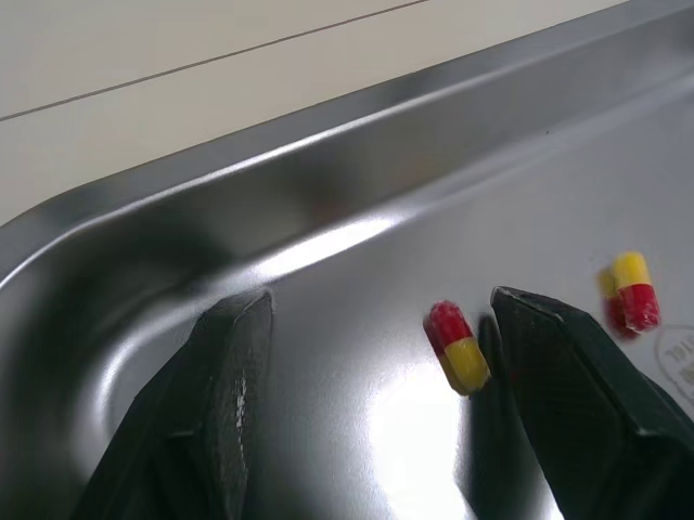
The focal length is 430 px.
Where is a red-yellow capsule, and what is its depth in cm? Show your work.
Location: (630, 270)
Edges: (625, 252), (646, 331)
Span in pixels = sqrt((646 - 625)^2 + (331 - 252)^2) = 82 px
Actual span: about 2.3 cm
Distance = focal length * actual span / span in pixels = 430 * 2.3 / 82 = 12.1 cm
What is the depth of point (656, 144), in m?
0.146
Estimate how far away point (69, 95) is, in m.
0.147
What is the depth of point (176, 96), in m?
0.149
